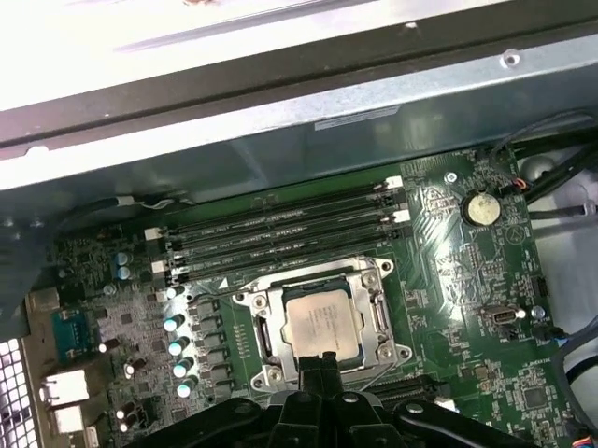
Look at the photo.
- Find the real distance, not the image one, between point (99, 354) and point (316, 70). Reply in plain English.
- They're about 8.9 inches apart.
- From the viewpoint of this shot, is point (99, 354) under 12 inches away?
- Yes
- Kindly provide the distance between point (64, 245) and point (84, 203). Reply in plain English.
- Estimated: 3.1 inches.
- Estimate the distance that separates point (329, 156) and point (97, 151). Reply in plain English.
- Approximately 4.6 inches.
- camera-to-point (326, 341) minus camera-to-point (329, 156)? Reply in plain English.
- 1.6 inches more distance.
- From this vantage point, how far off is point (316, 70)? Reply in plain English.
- That's 3.4 inches.
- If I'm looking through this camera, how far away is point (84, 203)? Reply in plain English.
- Point (84, 203) sits about 7.0 inches away.
